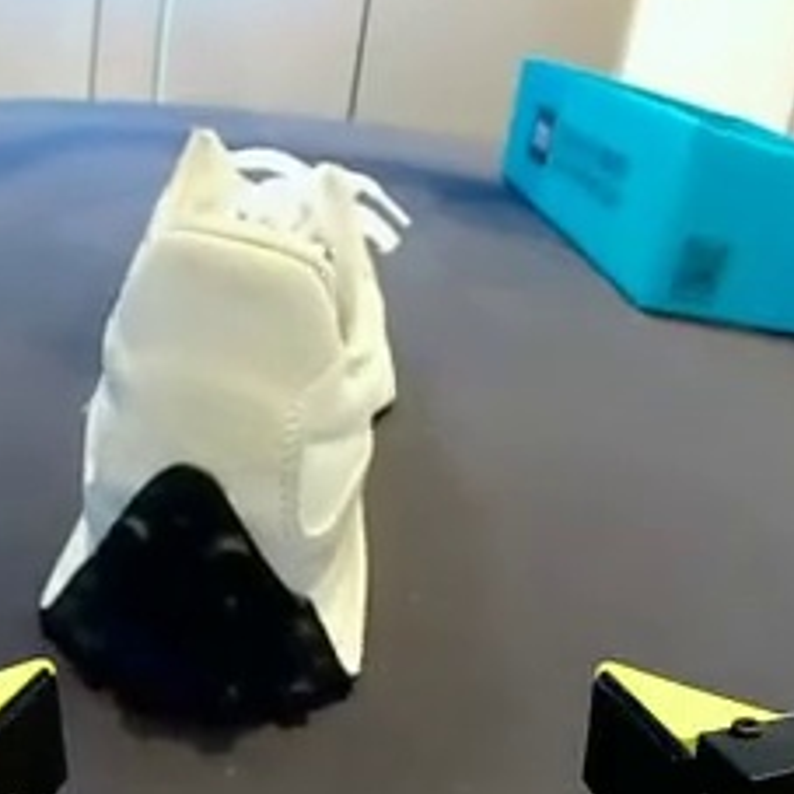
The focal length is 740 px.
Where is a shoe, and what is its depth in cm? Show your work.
Pixel: (204, 589)
Edges: (96, 402), (368, 467)
Size in pixels = √((368 - 96)² + (467 - 402)²) = 280 px
Real size ≈ 6.4 cm
Distance = focal length · real size / size in pixels = 740 · 6.4 / 280 = 16.9 cm
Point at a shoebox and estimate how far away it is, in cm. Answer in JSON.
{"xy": [725, 222], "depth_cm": 45.2}
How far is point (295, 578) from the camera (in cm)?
16.9
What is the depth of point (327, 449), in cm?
15.9
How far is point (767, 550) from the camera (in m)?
0.272
